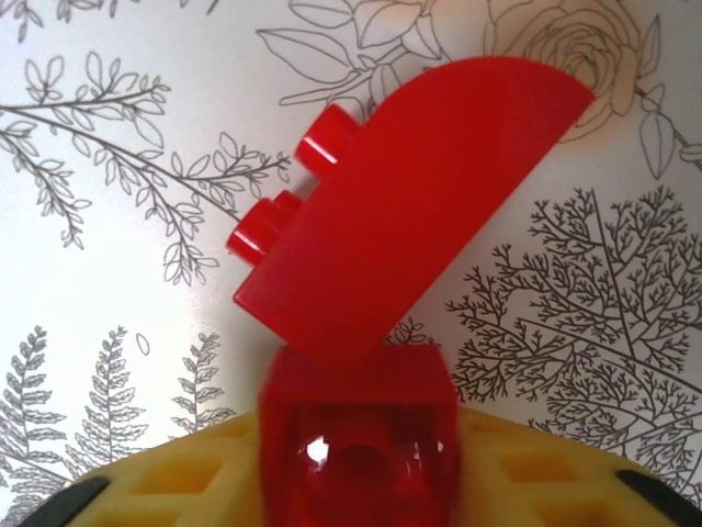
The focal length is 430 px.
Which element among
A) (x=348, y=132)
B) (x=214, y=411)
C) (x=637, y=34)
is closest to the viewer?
(x=348, y=132)

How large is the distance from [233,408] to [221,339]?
17 mm

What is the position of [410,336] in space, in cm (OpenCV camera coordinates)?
(1.2, 1.5, 9.0)

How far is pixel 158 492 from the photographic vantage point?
6.6 cm

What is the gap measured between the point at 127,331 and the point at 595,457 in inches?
3.60

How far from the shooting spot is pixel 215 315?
0.09m

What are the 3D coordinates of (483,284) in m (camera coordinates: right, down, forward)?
(0.026, 0.004, 0.087)

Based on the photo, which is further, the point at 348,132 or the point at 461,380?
the point at 461,380

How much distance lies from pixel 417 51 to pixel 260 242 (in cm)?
4.5

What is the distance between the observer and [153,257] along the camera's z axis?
8.7 centimetres

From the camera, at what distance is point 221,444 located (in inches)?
2.90

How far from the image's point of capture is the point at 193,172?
0.272ft

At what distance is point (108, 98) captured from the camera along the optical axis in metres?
0.08

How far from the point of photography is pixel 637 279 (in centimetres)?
8.6

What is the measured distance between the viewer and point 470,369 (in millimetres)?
91

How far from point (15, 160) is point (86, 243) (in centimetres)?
2.0

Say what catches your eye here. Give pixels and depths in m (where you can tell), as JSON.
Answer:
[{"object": "curved red lego", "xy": [418, 210]}, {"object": "small red lego", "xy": [358, 434], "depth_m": 0.072}, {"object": "counter", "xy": [109, 298], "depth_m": 0.090}]
